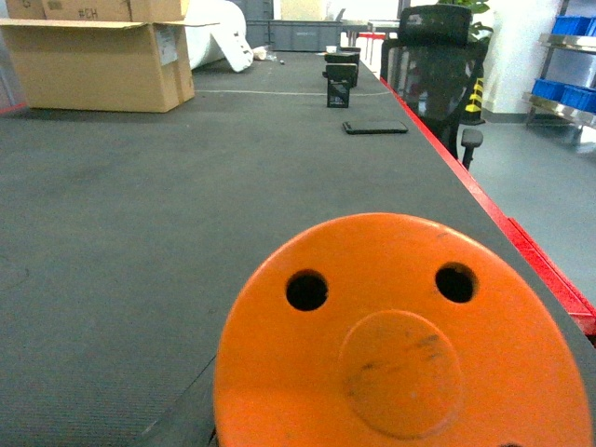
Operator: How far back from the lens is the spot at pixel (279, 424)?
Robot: It's 7.3 cm away.
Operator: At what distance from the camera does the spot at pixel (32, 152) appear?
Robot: Depth: 84.2 cm.
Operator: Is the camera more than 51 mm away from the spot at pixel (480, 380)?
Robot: yes
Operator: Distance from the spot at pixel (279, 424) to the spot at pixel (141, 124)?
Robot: They're about 112.7 cm apart.
